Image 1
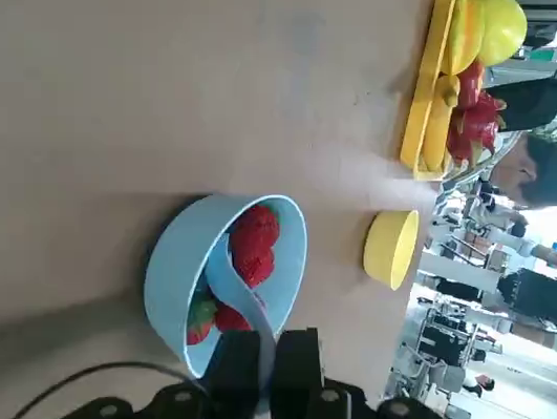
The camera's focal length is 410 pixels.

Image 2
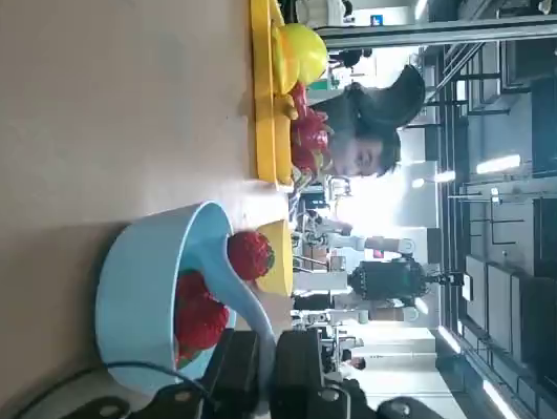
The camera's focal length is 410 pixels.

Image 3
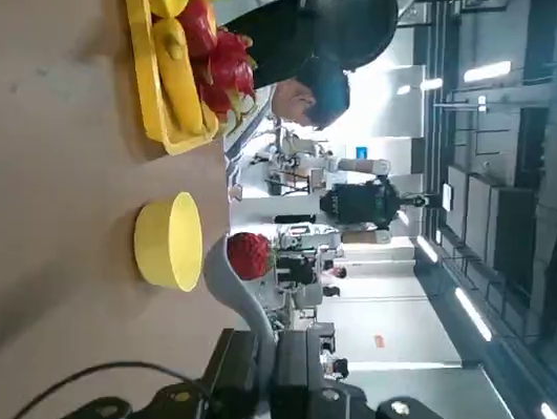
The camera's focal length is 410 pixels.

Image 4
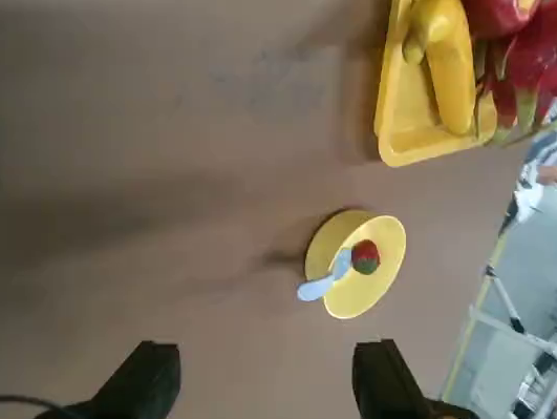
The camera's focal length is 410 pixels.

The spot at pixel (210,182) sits 321mm from the camera.
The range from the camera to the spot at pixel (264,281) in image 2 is 575mm.
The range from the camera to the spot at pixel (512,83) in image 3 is 5616mm.
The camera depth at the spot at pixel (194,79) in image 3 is 588mm.
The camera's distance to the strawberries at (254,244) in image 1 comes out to 248mm.
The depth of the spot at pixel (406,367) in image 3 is 6539mm.
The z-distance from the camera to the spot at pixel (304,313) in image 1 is 444mm.
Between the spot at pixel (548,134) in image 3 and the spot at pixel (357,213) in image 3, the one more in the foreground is the spot at pixel (357,213) in image 3.
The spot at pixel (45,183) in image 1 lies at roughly 176mm from the camera.
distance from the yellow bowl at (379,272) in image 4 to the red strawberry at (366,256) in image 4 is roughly 30mm
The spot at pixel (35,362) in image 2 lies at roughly 166mm from the camera.
